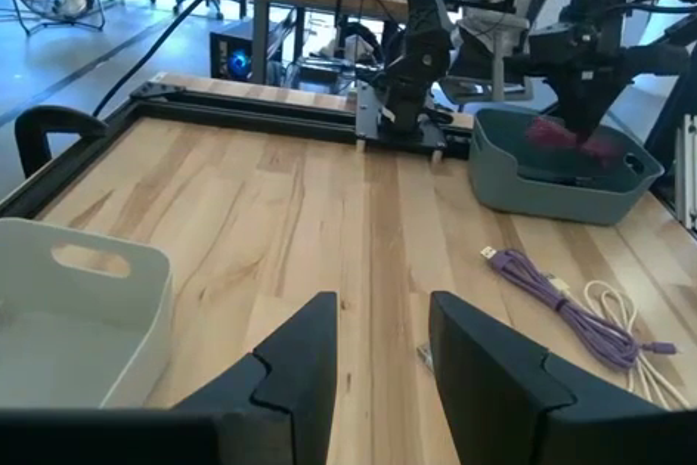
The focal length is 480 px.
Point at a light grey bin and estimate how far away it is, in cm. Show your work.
Position in the image: (548, 189)
Opposite edges: (469, 150), (647, 188)
Size in the image = √((647 − 469)² + (188 − 150)²) = 182 px
Actual size ≈ 20.0 cm
Distance from the camera = focal length × actual size / size in the image = 480 × 20.0 / 182 = 52.7 cm
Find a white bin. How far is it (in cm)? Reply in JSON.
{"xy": [6, 329], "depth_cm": 34.2}
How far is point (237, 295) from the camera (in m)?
0.41
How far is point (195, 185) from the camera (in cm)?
54.3
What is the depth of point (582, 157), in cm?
63.1
